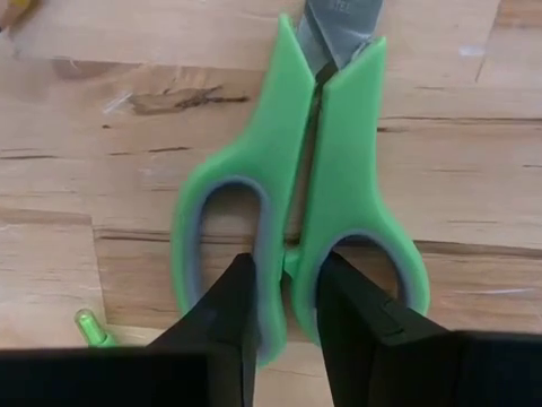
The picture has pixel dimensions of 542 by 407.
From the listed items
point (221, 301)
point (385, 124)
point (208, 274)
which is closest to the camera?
point (221, 301)

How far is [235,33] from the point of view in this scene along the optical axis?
3.40 inches

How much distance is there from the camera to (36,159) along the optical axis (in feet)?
0.33

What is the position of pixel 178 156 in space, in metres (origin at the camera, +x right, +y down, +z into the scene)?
(-0.025, -0.013, 0.100)

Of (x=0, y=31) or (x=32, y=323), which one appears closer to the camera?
(x=0, y=31)

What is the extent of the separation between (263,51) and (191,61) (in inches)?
0.71

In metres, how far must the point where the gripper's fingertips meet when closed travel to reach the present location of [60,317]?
0.08

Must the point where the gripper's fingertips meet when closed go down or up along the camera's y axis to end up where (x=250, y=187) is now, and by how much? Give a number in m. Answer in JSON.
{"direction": "up", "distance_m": 0.023}

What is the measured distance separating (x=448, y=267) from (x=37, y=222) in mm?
127

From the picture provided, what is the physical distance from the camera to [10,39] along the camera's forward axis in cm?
8.7

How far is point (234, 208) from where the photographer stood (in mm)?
105

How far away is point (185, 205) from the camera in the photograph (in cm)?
10.1

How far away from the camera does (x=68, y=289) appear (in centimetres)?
12.0

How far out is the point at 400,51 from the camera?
0.09 meters

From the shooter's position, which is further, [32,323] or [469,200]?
[32,323]

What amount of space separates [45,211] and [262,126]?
0.238 feet

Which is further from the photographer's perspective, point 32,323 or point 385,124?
point 32,323

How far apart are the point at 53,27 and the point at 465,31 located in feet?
0.32

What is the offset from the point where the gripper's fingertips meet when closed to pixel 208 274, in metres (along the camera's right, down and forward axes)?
(-0.024, 0.004, 0.006)

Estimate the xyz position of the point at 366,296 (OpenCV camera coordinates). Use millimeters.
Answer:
(19, 19, 75)

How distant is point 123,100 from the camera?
0.306 ft

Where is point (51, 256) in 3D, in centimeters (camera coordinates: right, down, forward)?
(-7.2, 1.7, 11.4)

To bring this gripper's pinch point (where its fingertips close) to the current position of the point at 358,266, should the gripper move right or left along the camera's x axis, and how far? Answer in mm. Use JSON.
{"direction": "right", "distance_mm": 22}

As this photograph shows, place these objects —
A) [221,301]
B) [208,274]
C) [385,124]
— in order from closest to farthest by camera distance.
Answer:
[221,301], [385,124], [208,274]

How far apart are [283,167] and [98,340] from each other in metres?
0.09

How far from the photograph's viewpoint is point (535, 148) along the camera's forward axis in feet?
0.32

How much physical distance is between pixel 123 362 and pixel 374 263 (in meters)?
0.09
